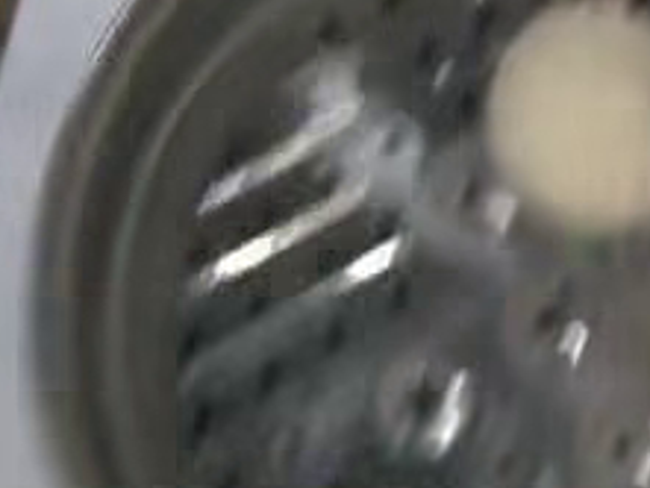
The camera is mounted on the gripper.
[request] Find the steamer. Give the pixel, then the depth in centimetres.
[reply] column 275, row 274, 33.4 centimetres
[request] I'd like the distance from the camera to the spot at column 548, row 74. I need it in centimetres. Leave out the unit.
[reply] 30.6
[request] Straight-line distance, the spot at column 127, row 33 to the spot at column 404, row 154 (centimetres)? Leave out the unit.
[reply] 10.5
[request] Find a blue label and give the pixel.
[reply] Not found
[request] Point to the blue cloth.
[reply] Not in the image
